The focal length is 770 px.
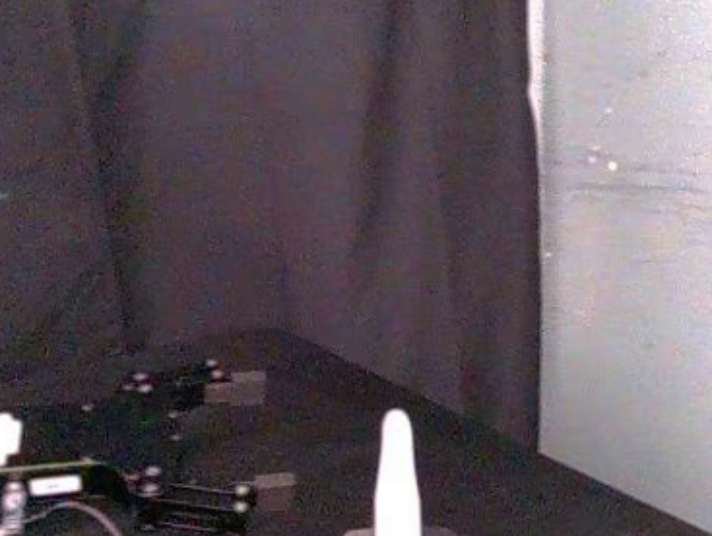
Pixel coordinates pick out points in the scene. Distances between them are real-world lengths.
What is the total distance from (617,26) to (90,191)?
0.58 metres

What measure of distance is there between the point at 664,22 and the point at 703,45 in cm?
4.9

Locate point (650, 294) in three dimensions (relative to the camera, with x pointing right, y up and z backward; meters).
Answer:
(0.324, -0.029, -0.841)

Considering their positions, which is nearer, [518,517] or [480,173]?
[518,517]

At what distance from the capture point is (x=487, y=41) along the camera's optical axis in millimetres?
875

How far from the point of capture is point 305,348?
853mm

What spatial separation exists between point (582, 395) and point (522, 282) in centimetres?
16.3

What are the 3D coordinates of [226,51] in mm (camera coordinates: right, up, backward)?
(-140, 233, -820)

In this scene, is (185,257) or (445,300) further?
(445,300)

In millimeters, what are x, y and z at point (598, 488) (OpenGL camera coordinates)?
(169, -154, -534)

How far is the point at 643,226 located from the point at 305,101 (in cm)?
39.7

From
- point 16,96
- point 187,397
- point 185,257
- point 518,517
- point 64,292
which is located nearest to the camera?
point 187,397

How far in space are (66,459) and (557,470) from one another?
35.3 centimetres

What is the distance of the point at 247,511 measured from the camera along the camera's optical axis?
36.1 centimetres

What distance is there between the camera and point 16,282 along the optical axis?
0.78 m

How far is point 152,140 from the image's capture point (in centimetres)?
81.2

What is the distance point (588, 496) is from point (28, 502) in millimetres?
360

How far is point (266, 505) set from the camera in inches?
14.88

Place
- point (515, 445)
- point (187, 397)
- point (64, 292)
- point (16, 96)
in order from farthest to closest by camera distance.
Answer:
1. point (64, 292)
2. point (16, 96)
3. point (515, 445)
4. point (187, 397)

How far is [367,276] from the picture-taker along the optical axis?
94.2 centimetres

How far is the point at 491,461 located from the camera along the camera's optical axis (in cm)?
58.2

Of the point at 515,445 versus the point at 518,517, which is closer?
the point at 518,517

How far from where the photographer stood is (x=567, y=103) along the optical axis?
2.903 ft
